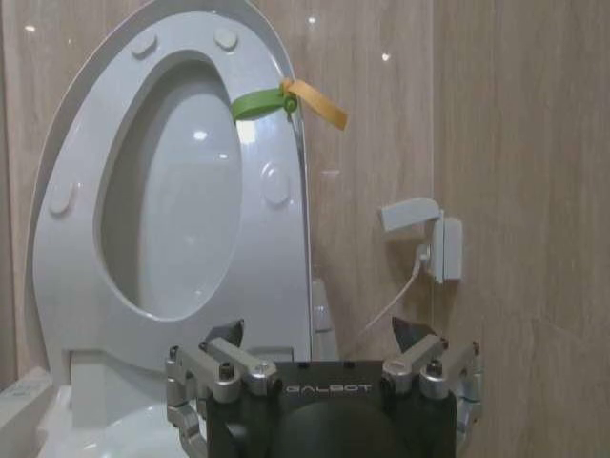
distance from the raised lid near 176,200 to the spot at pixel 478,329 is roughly 21.7 inches
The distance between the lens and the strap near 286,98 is 17.0 inches.
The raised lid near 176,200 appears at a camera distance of 19.2 inches.
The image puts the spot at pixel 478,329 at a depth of 22.0 inches.
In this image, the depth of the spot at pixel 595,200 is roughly 13.2 inches.
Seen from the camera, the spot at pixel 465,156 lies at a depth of 23.7 inches.
